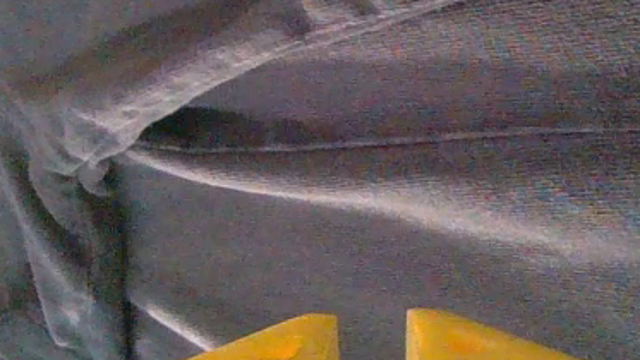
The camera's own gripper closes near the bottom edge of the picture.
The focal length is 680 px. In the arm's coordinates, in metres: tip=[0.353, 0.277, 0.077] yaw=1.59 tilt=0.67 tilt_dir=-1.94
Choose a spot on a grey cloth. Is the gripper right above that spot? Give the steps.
Grey cloth: pixel (531, 177)
Where the gripper would land: (531, 217)
Error right in the picture ≈ -0.001 m
Error up in the picture ≈ 0.009 m
Picture right, in the arm's axes = (cos(yaw), sin(yaw)) = (cos(1.59), sin(1.59)) = (-0.019, 1.000)
Picture up, in the arm's axes = (-sin(yaw), cos(yaw)) = (-1.000, -0.019)
Move = error right × picture right + error up × picture up = -0.001 × (-0.019, 1.000) + 0.009 × (-1.000, -0.019) = (-0.009, -0.001) m
Goal = tip + move = (0.353, 0.277) + (-0.009, -0.001) = (0.344, 0.276) m
Length of the move = √((-0.009)² + (-0.001)²) = 0.009 m
Lined up (within 0.02 m)? 0.009 < 0.02, so yes
